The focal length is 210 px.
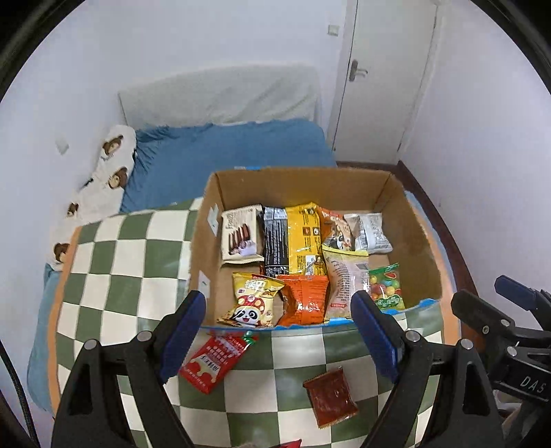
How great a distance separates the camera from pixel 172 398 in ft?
0.743

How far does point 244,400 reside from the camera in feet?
0.785

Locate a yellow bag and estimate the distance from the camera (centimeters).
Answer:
(304, 233), 33.9 centimeters

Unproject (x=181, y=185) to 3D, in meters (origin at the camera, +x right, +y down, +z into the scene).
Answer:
(-0.470, -0.272, 0.962)

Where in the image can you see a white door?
(382,75)

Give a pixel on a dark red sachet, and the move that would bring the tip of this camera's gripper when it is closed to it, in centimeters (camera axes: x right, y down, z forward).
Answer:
(332,397), offset (8.0, 18.7, 10.2)

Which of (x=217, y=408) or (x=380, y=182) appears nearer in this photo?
(x=217, y=408)

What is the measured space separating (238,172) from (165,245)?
0.601 feet

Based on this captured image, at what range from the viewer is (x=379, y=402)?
223mm

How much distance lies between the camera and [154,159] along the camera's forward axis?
1110 millimetres

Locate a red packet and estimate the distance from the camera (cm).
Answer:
(217, 361), 26.3 cm

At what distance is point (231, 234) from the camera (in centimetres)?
34.6

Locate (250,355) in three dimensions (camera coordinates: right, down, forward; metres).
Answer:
(-0.037, 0.167, 0.275)

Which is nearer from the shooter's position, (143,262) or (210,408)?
(210,408)

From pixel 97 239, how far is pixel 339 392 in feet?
1.755

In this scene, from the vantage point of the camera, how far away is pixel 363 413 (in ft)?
0.712

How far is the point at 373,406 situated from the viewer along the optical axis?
221 mm

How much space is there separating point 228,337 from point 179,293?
0.351ft

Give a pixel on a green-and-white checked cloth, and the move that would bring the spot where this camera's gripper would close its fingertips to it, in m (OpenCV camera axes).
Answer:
(138, 248), offset (-0.257, -0.019, 0.208)

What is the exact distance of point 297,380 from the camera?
0.256 metres

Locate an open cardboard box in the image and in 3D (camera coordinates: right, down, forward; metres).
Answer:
[309,185], at (0.058, -0.095, 0.360)

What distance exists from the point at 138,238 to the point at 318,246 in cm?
33.1
